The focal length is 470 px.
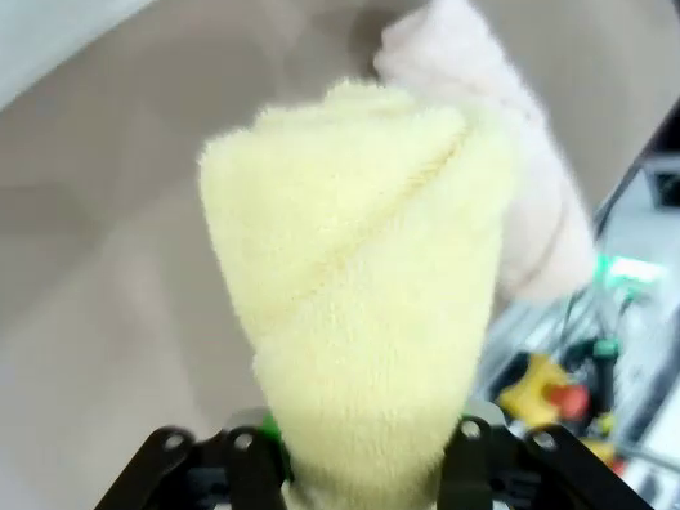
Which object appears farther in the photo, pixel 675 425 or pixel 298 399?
pixel 675 425

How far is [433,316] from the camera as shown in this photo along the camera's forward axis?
9.0 cm

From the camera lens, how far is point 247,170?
87 mm

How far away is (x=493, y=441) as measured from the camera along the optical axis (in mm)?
104

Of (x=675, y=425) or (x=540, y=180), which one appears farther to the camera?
(x=675, y=425)

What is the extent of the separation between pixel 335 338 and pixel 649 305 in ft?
2.225

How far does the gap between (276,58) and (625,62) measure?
393 millimetres

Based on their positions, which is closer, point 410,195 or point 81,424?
point 410,195

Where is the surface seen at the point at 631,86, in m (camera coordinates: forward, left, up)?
(0.419, -0.318, 0.185)

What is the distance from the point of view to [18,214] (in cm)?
20.7

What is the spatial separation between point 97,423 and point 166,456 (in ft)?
0.574

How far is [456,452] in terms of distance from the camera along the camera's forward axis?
9.8cm

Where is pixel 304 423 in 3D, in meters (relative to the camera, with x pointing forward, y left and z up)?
(0.100, 0.008, -0.038)

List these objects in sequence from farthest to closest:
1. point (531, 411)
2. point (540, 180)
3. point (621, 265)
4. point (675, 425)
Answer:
point (675, 425)
point (621, 265)
point (531, 411)
point (540, 180)

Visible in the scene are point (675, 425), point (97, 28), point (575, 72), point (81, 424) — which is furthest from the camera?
point (675, 425)

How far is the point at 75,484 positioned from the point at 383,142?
10.74 inches

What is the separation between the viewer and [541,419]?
50.1 centimetres

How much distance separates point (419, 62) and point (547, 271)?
0.155m

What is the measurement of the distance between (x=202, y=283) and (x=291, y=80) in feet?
0.424

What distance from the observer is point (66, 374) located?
0.224 m

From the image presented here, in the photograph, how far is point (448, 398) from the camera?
0.098 metres

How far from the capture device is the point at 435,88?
0.241 meters

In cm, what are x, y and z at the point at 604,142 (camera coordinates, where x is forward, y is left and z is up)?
(39.7, -25.8, 11.0)
